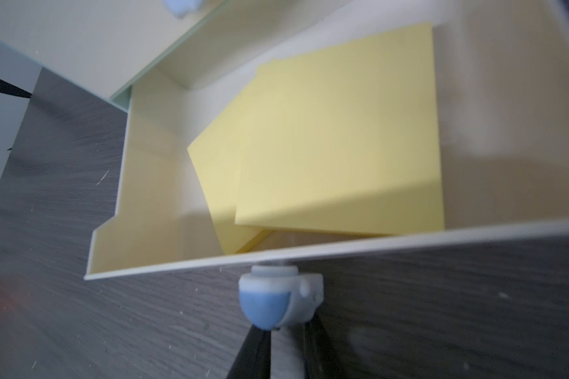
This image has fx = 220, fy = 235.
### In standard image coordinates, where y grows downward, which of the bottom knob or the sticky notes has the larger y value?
the bottom knob

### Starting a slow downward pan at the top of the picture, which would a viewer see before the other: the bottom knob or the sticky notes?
the sticky notes

